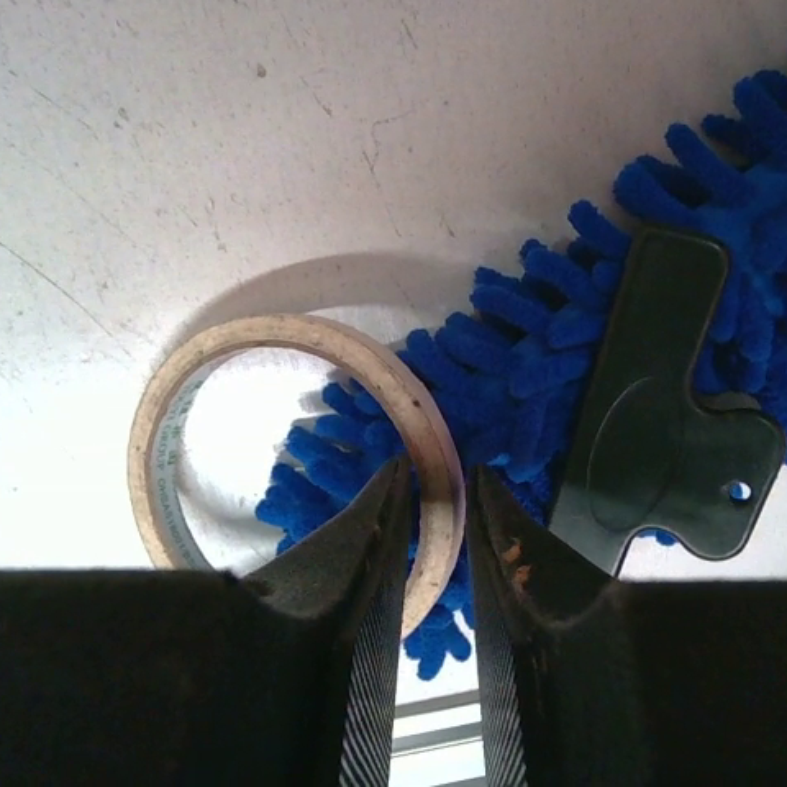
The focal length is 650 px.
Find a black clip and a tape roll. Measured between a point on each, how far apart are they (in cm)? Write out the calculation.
Black clip: at (679, 466), depth ≈ 14.4 cm
Tape roll: at (328, 340), depth ≈ 15.5 cm
Offset in the image plane ≈ 8.5 cm
Depth offset = 15.5 − 14.4 = 1.1 cm
Total distance = √(offset in the image plane² + depth offset²) = √(8.5² + 1.1²) = 8.6 cm
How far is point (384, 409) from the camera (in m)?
0.153
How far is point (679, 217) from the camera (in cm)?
14.6
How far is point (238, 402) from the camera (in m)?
0.182
